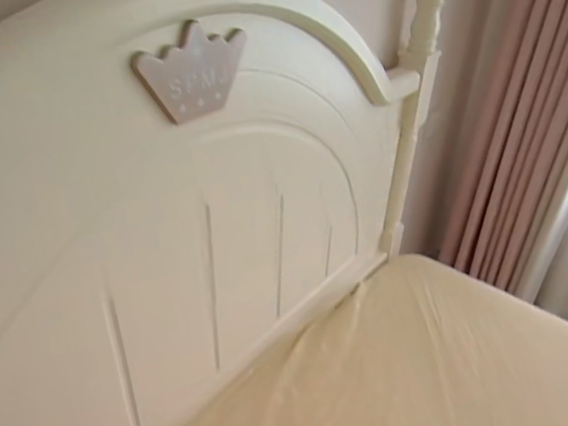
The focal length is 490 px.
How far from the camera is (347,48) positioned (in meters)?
0.971

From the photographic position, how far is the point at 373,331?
127.3 cm

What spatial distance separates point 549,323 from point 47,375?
1.239 metres

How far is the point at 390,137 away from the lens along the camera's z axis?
133.1 centimetres

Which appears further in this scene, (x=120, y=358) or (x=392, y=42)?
(x=392, y=42)

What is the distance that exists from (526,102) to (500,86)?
0.107 meters

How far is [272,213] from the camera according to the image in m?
0.978

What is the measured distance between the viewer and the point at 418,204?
2152 millimetres

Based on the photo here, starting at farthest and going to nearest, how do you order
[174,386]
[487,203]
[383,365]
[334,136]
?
1. [487,203]
2. [383,365]
3. [334,136]
4. [174,386]

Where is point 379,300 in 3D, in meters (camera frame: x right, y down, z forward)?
(0.267, 0.244, 1.377)

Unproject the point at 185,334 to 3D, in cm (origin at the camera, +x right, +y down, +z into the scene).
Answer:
(-17.5, 21.7, 87.8)

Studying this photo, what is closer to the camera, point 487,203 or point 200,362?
point 200,362

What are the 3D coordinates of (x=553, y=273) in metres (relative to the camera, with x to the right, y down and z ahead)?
(1.097, 0.248, 2.011)

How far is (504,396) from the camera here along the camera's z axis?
1.120 meters

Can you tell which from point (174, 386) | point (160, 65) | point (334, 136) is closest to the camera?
point (160, 65)

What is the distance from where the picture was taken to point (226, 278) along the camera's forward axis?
905 mm

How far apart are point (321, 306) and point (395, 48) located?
70.9cm

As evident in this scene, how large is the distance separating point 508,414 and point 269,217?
2.241ft

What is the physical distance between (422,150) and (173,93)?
157.7 cm

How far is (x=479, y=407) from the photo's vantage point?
109.9 cm

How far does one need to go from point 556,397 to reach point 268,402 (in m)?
0.651

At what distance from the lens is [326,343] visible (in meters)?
1.227

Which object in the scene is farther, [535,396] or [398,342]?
[398,342]
